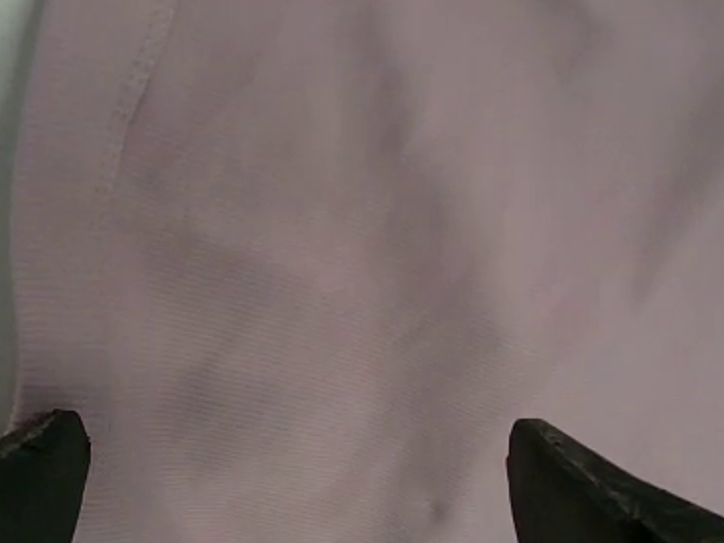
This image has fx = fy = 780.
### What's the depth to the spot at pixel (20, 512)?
11 cm

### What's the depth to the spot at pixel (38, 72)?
15 cm

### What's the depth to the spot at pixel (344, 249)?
19 cm

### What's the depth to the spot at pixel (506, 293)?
22 cm

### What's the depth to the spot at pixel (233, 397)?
20 cm

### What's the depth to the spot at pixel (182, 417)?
19 cm

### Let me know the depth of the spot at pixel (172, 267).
18 cm

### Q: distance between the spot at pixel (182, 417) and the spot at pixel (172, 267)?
4 cm

